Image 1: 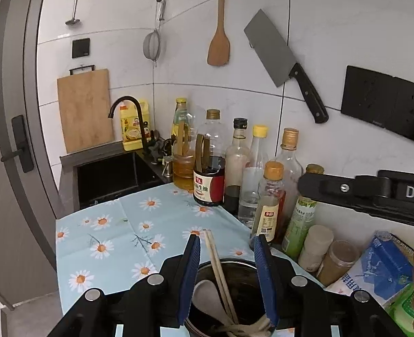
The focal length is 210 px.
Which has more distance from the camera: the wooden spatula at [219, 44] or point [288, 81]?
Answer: the wooden spatula at [219, 44]
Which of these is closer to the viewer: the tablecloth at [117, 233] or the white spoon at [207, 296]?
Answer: the white spoon
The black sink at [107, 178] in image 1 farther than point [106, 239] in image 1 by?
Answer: around 50.7 centimeters
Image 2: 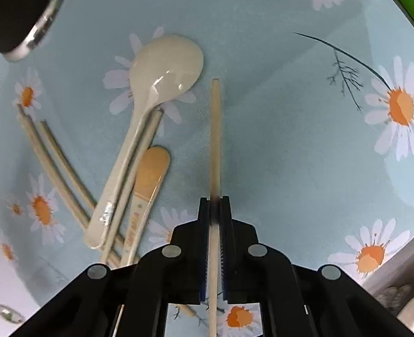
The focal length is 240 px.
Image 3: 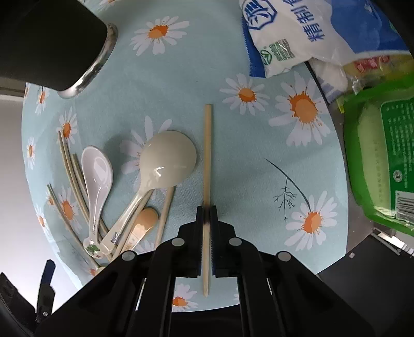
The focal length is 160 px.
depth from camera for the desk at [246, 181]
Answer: around 12.4 centimeters
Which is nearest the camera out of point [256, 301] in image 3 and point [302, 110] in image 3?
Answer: point [256, 301] in image 3
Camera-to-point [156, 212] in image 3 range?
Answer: around 13.3 centimeters
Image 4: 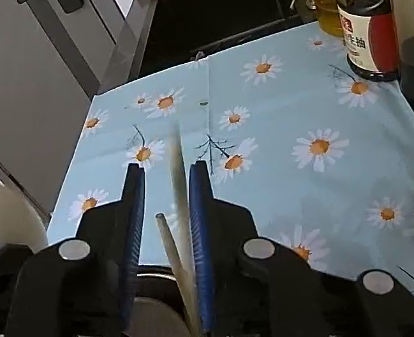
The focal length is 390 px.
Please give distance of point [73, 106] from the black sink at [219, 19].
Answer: around 79.6 centimeters
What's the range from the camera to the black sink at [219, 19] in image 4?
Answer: around 75.5 centimeters
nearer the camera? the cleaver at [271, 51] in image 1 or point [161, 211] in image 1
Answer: the cleaver at [271, 51] in image 1
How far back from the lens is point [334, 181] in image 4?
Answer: around 38.3 centimeters
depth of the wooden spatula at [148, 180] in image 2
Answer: around 13.8 centimeters
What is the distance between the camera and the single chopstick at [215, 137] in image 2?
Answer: around 13.2 centimeters
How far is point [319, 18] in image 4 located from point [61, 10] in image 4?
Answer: around 85.0 centimeters
